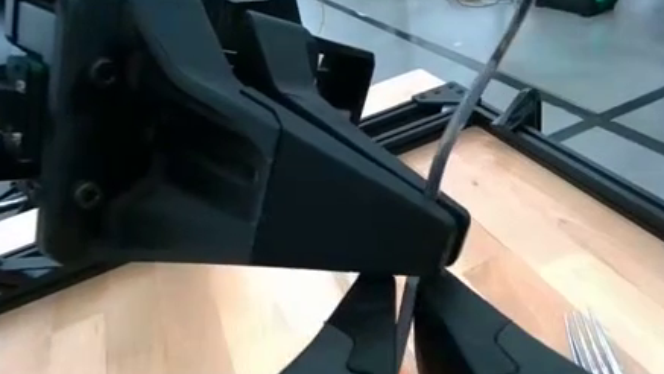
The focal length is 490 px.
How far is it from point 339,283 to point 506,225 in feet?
0.512

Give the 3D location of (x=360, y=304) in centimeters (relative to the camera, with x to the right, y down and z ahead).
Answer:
(0.5, 2.0, 8.2)

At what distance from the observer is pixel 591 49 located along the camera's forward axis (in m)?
2.770

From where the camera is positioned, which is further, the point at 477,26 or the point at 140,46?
the point at 477,26

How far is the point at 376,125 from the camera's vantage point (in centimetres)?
61.2

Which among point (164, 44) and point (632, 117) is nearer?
point (164, 44)

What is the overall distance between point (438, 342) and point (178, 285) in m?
0.422

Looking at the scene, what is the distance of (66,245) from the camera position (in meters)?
0.102

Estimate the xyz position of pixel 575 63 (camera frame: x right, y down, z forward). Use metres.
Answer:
(1.320, -0.671, 2.661)

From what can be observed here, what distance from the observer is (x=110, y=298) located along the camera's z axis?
1.514 feet

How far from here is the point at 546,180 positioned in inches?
18.58

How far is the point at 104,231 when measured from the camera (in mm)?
107

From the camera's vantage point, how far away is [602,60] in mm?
2626

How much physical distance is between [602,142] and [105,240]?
2234 millimetres

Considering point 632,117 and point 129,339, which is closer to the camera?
point 129,339

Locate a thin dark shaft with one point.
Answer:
(480, 81)

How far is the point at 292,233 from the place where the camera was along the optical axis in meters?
0.095

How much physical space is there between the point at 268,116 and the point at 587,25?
353.9 cm
